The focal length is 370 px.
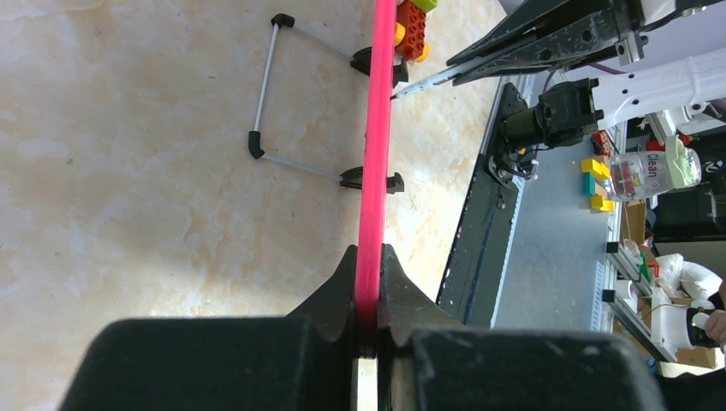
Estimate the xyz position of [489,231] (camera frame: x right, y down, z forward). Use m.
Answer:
(0.187, 0.041, 0.576)

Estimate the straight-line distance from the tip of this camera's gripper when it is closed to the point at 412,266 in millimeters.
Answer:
326

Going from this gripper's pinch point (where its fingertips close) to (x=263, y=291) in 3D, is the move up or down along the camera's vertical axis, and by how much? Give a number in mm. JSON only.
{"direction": "down", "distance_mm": 59}

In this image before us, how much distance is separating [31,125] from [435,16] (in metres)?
0.510

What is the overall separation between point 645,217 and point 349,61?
1.095 meters

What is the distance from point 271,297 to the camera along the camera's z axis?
340 millimetres

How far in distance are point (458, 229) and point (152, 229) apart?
1.273 feet

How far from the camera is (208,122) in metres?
0.321

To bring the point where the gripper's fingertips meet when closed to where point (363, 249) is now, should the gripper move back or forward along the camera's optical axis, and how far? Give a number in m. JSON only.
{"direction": "back", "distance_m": 0.053}

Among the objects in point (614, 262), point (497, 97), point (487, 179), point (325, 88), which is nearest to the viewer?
point (325, 88)

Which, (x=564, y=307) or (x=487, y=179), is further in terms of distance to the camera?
(x=564, y=307)

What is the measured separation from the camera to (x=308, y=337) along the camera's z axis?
0.039 metres

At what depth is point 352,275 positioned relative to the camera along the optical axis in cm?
10.8

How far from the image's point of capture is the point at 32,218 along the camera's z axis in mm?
240

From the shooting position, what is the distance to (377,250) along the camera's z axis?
0.097 metres

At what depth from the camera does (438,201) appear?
0.514 m

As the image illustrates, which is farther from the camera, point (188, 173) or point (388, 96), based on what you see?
point (188, 173)

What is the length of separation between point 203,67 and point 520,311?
0.568 meters

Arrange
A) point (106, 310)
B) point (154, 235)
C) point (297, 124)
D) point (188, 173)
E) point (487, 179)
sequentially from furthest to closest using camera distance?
point (487, 179) → point (297, 124) → point (188, 173) → point (154, 235) → point (106, 310)

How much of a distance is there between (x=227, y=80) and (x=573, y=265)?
734 millimetres

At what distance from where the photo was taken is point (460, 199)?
546 mm

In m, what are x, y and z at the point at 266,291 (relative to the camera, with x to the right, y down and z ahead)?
(-0.094, 0.079, 0.338)

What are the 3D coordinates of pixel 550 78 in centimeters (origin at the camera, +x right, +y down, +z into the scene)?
(38.2, -26.9, 77.7)

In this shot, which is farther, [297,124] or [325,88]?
[325,88]

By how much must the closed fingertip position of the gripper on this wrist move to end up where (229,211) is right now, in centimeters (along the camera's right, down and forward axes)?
(-12.3, -1.4, 17.6)

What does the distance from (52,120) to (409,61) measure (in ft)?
1.317

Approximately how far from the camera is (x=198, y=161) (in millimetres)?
312
